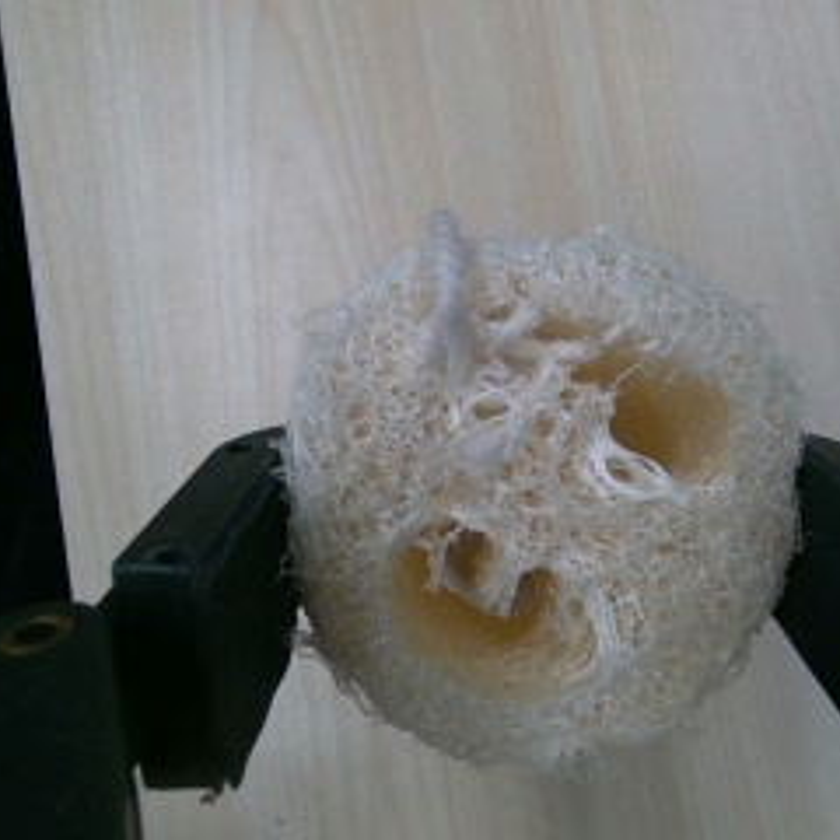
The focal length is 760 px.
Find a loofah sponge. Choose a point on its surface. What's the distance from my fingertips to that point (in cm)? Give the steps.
Where the fingertips would meet: at (520, 478), depth ≈ 11.2 cm
Loofah sponge: at (540, 449), depth ≈ 6.9 cm
Forward = object depth − fingertip depth = 6.9 − 11.2 = -4.3 cm
Right of the fingertips ≈ -0.2 cm
Down from the fingertips ≈ -0.6 cm
Distance = √(forward² + right² + down²) = √((-4.3)² + (-0.2)² + (-0.6)²) = 4.3 cm
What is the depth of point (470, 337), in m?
0.07
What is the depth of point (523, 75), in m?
0.18
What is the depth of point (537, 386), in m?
0.07
